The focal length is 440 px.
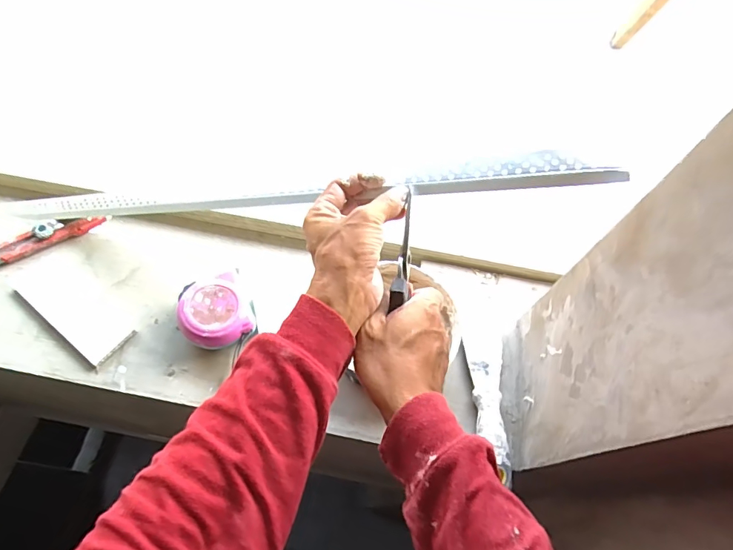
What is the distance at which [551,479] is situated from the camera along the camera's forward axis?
563 mm

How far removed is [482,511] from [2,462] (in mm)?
1214

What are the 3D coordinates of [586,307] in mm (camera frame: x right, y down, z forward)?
(195, 29, 395)

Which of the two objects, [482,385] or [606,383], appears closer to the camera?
[606,383]

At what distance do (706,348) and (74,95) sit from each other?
135.3cm

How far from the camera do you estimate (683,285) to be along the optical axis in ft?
0.92

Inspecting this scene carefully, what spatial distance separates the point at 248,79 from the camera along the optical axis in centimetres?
147.7

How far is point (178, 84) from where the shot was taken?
139.6 centimetres

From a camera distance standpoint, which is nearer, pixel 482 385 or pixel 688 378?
pixel 688 378

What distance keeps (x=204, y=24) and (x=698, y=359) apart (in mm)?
1919

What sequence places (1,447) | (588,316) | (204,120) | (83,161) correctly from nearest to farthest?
(588,316) < (1,447) < (83,161) < (204,120)

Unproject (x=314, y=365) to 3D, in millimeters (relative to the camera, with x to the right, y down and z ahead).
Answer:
(-35, 61, 294)

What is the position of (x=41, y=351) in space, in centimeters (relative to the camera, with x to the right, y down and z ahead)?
(-36.2, 8.5, 47.8)

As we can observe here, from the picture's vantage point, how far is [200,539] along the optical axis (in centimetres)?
24.1

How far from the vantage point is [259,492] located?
0.861ft

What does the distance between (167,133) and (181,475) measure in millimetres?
1306

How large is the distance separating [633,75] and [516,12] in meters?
0.44

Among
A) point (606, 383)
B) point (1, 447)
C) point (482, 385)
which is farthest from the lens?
point (1, 447)

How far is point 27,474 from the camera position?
1069 mm

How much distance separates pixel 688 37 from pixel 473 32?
64.1 cm

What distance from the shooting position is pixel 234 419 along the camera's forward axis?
0.889 feet

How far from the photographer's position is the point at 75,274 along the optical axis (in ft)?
1.72

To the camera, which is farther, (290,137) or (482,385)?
(290,137)
